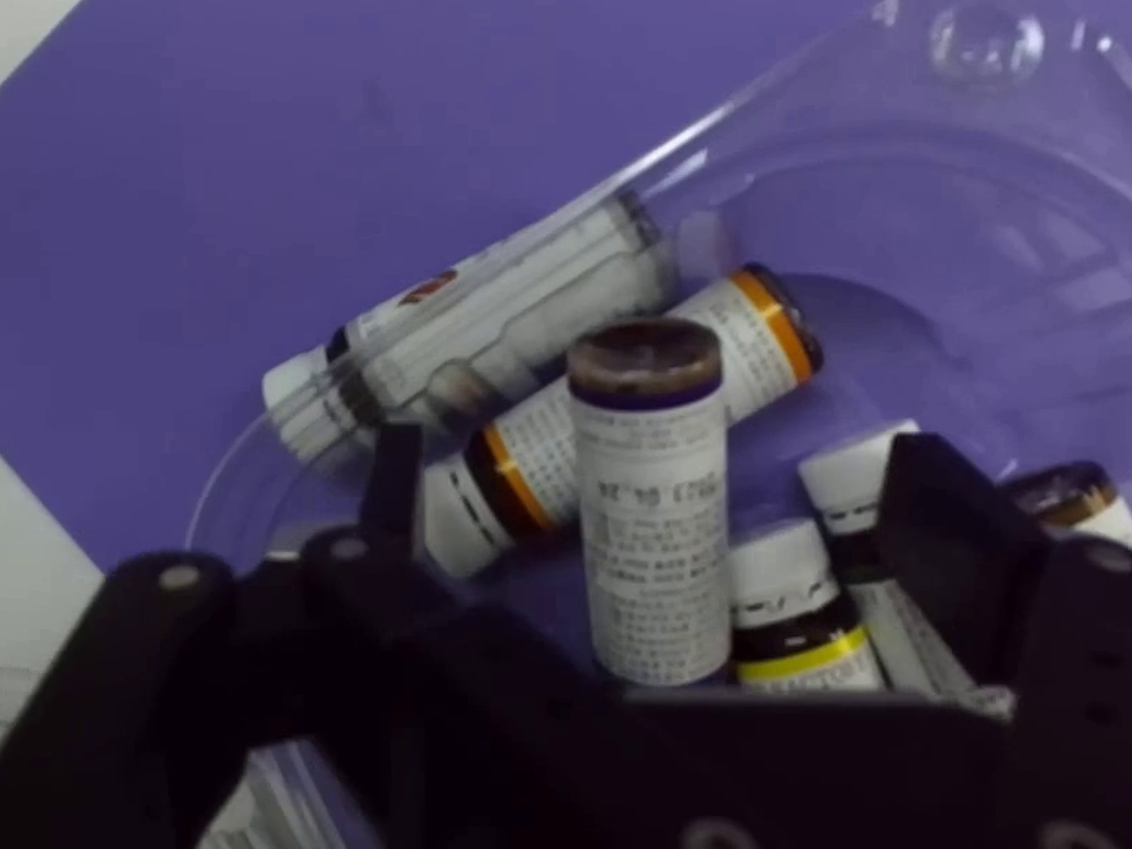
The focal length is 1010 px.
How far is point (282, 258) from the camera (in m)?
0.212
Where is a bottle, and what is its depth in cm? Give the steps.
Location: (642, 366)
Opposite edges: (583, 507), (725, 496)
Span in the image = √((725 - 583)² + (507 - 496)²) = 142 px
Real span ≈ 2.2 cm
Distance from the camera = focal length · real span / span in the image = 1010 · 2.2 / 142 = 15.6 cm
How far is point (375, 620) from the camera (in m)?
0.102
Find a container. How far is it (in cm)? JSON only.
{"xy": [1033, 232], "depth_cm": 19.1}
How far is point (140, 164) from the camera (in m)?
0.218
